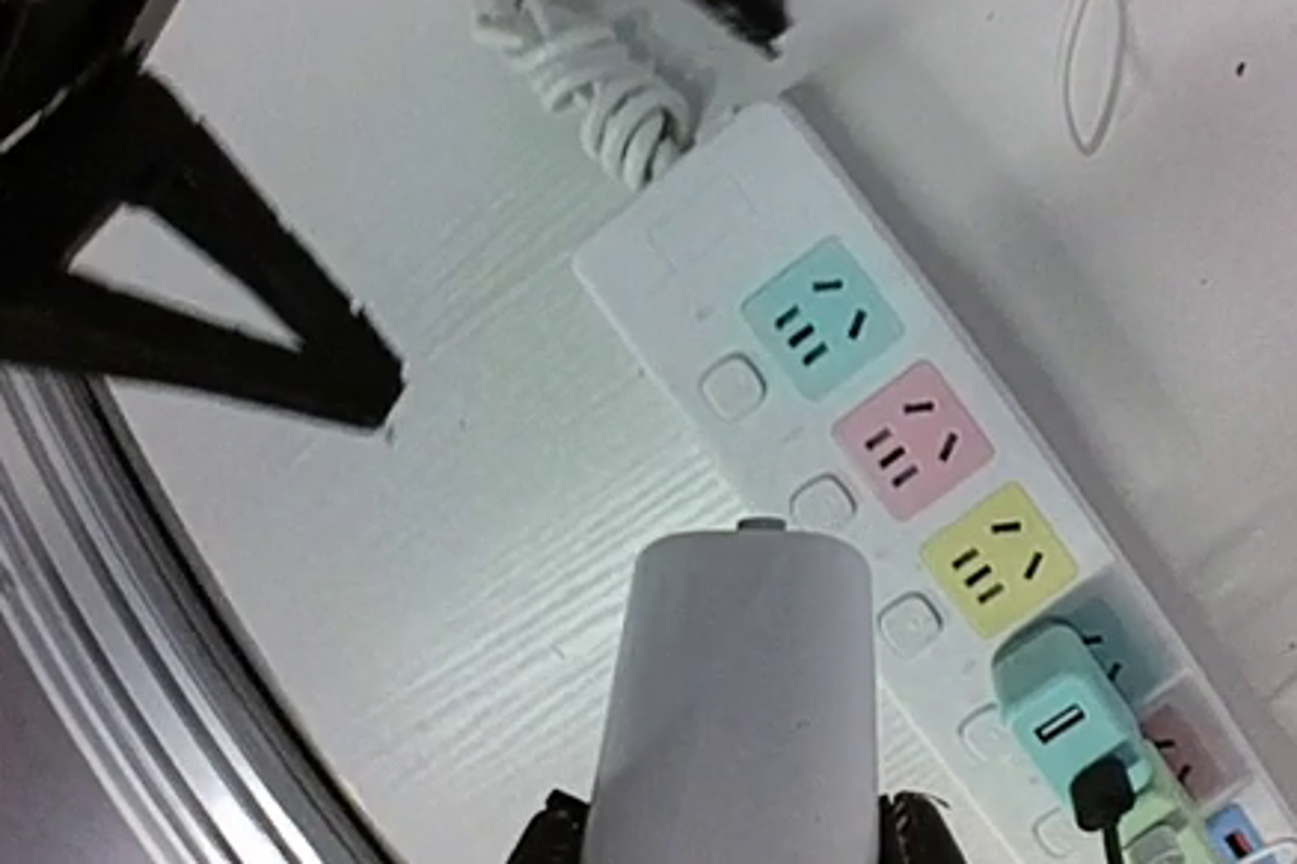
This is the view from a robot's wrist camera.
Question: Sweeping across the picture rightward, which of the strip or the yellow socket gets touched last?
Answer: the yellow socket

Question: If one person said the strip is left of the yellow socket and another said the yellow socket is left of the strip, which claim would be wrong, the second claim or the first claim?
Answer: the second claim

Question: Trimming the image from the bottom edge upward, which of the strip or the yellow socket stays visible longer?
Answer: the strip

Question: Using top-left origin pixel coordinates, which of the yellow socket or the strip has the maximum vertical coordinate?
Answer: the yellow socket

